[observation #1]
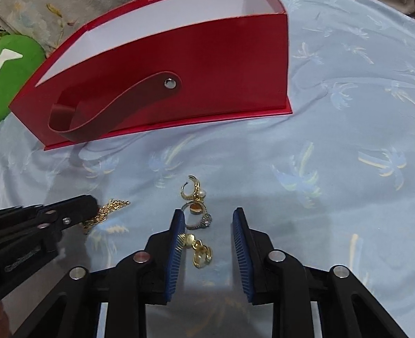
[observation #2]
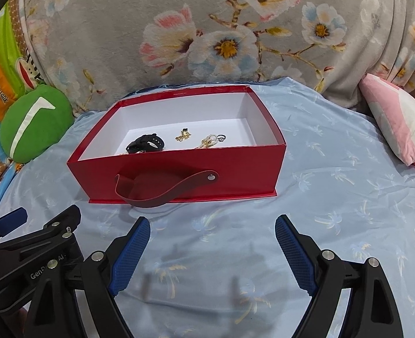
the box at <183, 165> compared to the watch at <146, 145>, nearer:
The box
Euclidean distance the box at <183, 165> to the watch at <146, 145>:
0.164 m
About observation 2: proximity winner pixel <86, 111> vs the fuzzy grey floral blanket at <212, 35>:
The fuzzy grey floral blanket at <212, 35>
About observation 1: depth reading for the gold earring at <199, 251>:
0.134 m
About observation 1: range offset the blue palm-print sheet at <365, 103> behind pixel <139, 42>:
0.033 m
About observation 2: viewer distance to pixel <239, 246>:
0.207 m
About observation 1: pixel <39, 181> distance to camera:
0.216 m
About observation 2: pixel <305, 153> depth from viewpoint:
0.331 m
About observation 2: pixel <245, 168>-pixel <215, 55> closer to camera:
Pixel <245, 168>
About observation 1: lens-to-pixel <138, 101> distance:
0.170 m
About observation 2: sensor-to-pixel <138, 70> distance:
0.489 m
